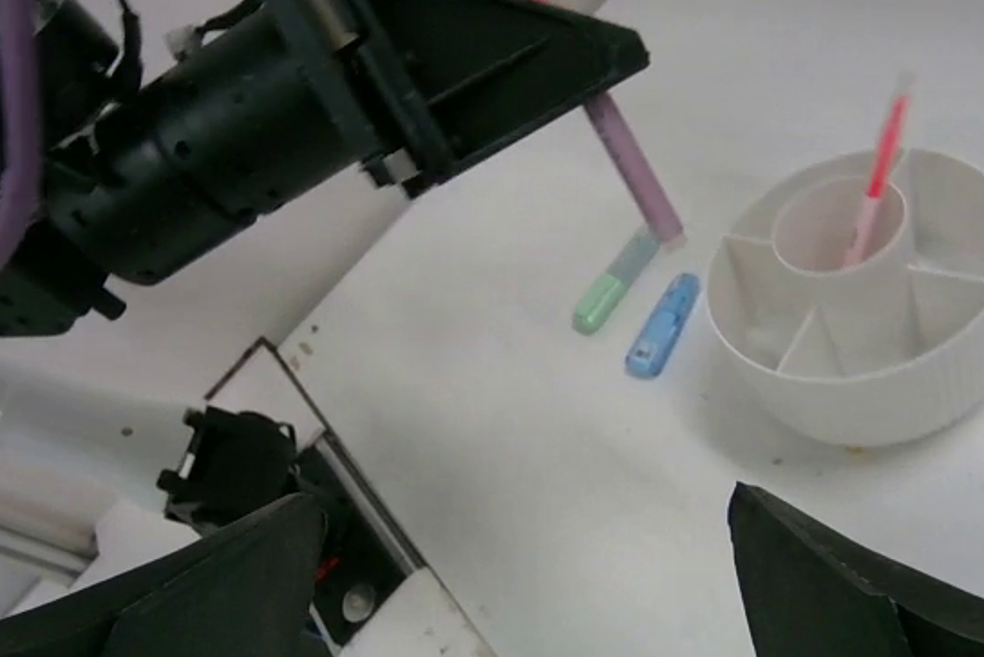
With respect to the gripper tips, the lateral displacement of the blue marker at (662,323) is 3.4 inches to the right.
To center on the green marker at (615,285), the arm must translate right.
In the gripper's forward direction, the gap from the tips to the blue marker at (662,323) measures 11.3 inches.
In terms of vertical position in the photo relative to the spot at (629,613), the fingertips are further up.
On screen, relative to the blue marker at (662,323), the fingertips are lower.
